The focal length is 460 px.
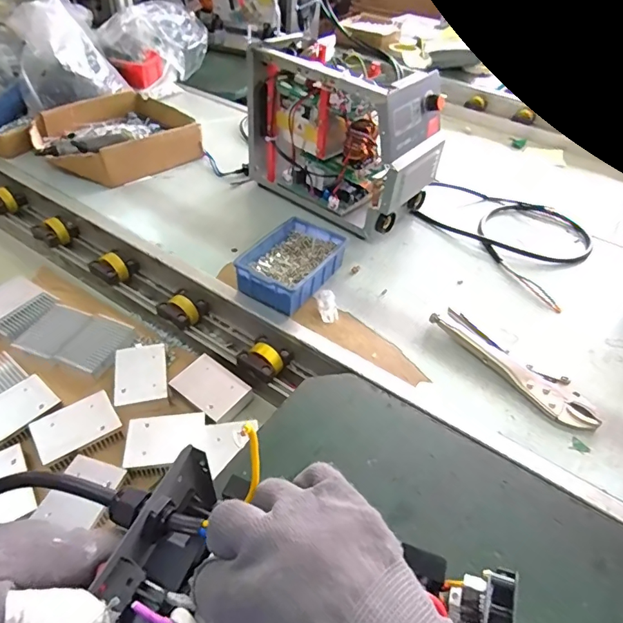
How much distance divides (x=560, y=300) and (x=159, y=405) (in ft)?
1.88

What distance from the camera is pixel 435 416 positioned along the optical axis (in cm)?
50.5

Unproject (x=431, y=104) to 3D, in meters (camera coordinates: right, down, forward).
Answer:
(0.172, -0.296, 0.656)

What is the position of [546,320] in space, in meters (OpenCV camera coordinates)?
(0.326, 0.013, 0.636)

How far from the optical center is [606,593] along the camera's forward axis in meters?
0.39

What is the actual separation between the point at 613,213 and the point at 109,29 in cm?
121.1

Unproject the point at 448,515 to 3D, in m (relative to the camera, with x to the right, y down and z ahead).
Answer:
(0.125, 0.187, 0.419)

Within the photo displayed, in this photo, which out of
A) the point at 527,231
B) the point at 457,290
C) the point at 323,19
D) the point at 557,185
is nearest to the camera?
the point at 457,290

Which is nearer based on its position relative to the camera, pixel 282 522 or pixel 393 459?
pixel 282 522

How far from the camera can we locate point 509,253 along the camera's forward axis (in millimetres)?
736

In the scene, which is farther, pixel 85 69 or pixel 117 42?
pixel 117 42

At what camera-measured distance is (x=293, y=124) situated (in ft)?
2.35

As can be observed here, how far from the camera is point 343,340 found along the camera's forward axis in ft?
1.90

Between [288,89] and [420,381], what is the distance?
0.48m

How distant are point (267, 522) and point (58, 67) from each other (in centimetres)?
100.8

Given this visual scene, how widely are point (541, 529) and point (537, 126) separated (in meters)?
1.21

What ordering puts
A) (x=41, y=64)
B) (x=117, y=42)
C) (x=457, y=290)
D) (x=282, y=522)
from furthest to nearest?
(x=117, y=42)
(x=41, y=64)
(x=457, y=290)
(x=282, y=522)

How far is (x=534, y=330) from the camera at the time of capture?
621 millimetres

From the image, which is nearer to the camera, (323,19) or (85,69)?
(85,69)

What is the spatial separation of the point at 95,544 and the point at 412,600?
0.16m

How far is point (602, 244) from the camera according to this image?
774 millimetres

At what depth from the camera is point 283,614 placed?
0.17 metres

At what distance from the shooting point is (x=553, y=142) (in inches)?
49.40
